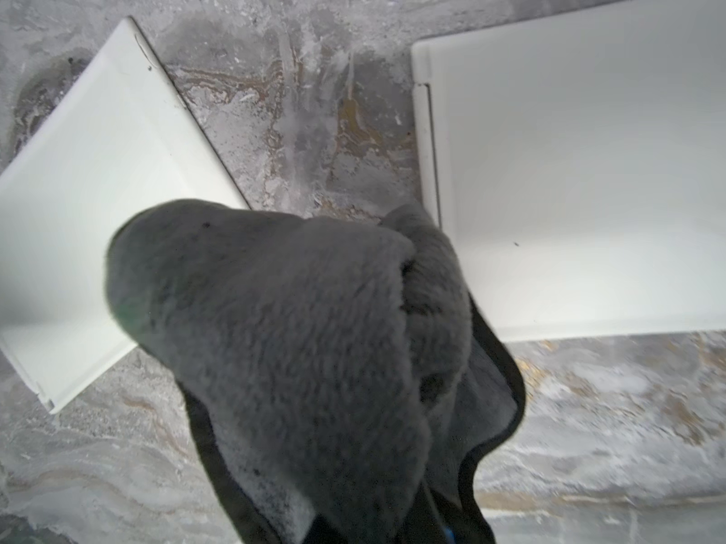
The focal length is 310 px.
[request] does pixel column 49, row 67 exceed 500 mm in distance from the camera
A: Yes B: No
[reply] B
[request] Let me know the depth of pixel column 248, row 96.
A: 118 mm B: 190 mm
[reply] B
[request] At what distance from the camera does pixel column 473, row 157 appear?
A: 162 mm B: 106 mm C: 69 mm D: 248 mm
[reply] A
[request] Quick one: depth of pixel column 315, row 75?
A: 179 mm B: 54 mm C: 98 mm D: 29 mm
[reply] A
[request] Where along the depth axis is pixel column 478, row 176, counting from the camera?
A: 954 mm B: 293 mm C: 162 mm D: 529 mm
[reply] C
[request] i need the depth for pixel column 498, row 72
A: 81 mm B: 153 mm C: 287 mm D: 541 mm
[reply] B
[request] How far from the camera would you say pixel column 447, row 196 is?
A: 95 mm B: 169 mm
[reply] B
[request] What's the as-the-crow-flies distance from pixel column 498, row 72 to pixel column 478, row 176?
A: 84 mm B: 49 mm C: 29 mm D: 144 mm
[reply] B
